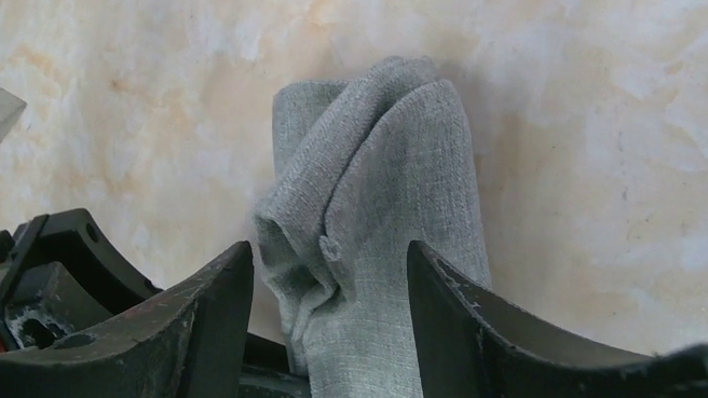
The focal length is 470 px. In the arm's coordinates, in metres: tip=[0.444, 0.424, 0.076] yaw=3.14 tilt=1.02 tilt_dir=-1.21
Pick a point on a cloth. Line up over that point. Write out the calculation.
Cloth: pixel (375, 189)
Going straight down, the gripper lands at: (330, 250)
Error right in the image ≈ 0.009 m
Error up in the image ≈ 0.020 m
Image right, in the arm's axes = (cos(yaw), sin(yaw)) = (cos(3.14), sin(3.14)) = (-1.000, 0.002)
Image up, in the arm's axes = (-sin(yaw), cos(yaw)) = (-0.002, -1.000)
Move = error right * image right + error up * image up = 0.009 * (-1.000, 0.002) + 0.020 * (-0.002, -1.000) = (-0.009, -0.020) m
Goal = tip + move = (0.444, 0.424) + (-0.009, -0.020) = (0.435, 0.404) m
Length of the move = sqrt((-0.009)^2 + (-0.020)^2) = 0.022 m
Already lined up (within 0.02 m)? 0.022 >= 0.02, so no
